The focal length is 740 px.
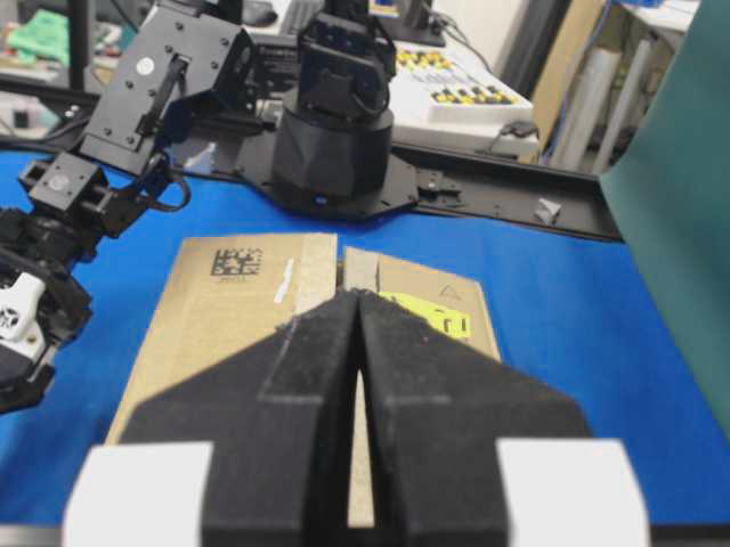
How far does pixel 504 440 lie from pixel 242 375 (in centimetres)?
3.3

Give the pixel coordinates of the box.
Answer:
[240, 308]

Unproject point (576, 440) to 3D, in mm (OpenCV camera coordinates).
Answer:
(21, 15, 72)

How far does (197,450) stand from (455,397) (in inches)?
1.06

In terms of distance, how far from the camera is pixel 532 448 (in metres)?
0.07

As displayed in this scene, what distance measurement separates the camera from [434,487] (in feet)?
0.22

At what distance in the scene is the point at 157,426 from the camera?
0.245 ft

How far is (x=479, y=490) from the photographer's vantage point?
68 millimetres

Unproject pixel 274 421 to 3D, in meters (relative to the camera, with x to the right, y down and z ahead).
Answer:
(-0.009, 0.014, 0.075)

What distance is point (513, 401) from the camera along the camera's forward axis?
7.7 centimetres

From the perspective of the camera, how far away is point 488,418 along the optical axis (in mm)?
75

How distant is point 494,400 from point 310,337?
36mm

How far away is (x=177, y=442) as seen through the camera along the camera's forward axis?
0.07 metres

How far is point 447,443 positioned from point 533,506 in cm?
1.0

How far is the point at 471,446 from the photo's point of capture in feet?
0.24
